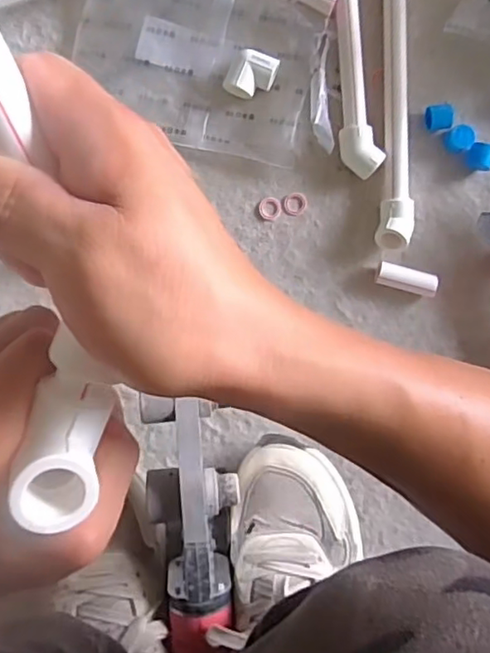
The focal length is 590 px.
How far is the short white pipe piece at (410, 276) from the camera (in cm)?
53.8
